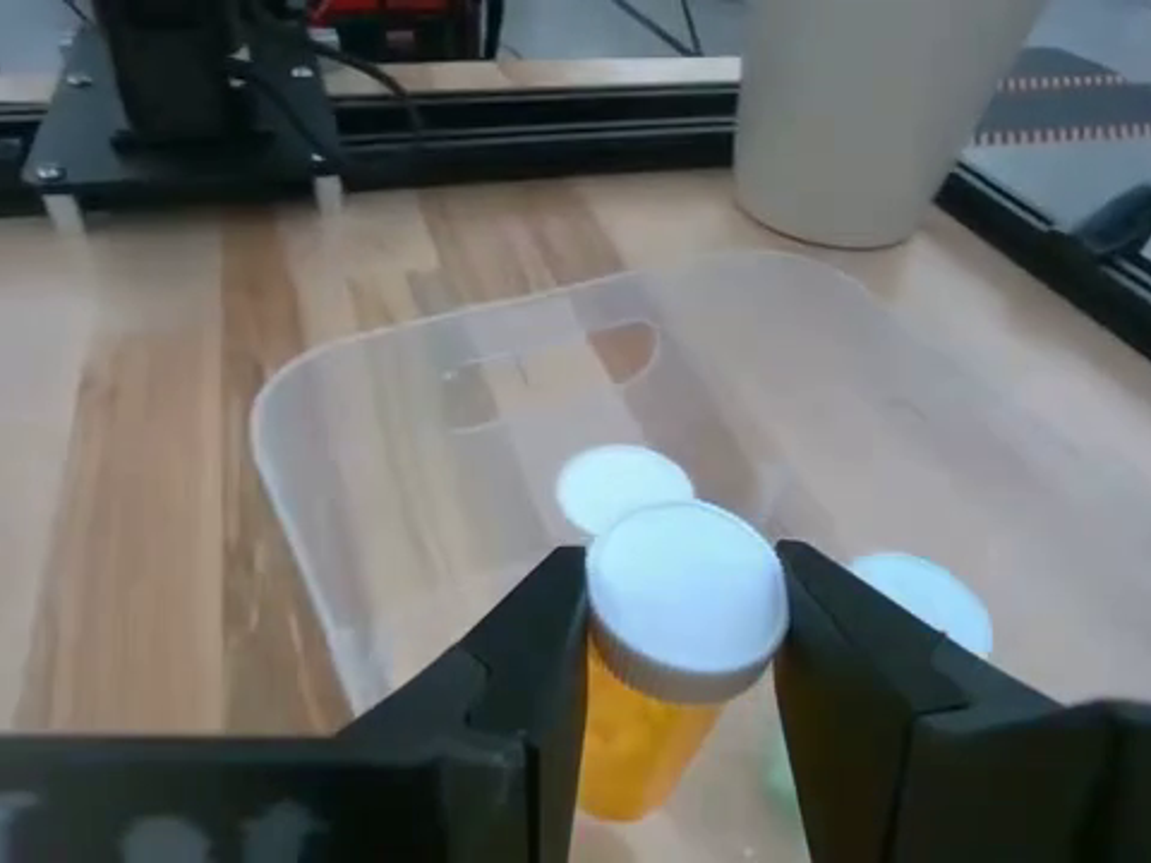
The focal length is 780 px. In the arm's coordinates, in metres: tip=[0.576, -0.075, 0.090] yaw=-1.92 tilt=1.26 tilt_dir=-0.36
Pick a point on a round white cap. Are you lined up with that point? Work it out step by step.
Round white cap: at (679, 629)
Spot straight below the gripper: (644, 568)
Offset right in the image ≈ 0.003 m
Offset up in the image ≈ -0.016 m
Image right, in the arm's axes = (cos(yaw), sin(yaw)) = (cos(-1.92), sin(-1.92)) = (-0.342, -0.940)
Image up, in the arm's axes = (-sin(yaw), cos(yaw)) = (0.940, -0.342)
Move = offset right · image right + offset up · image up = 0.003 · (-0.342, -0.940) + (-0.016) · (0.940, -0.342) = (-0.016, 0.003) m
New position = tip + move = (0.576, -0.075) + (-0.016, 0.003) = (0.560, -0.072) m
Length of the move = √((-0.016)² + 0.003²) = 0.016 m
Lined up (within 0.02 m)? 0.016 < 0.02, so yes
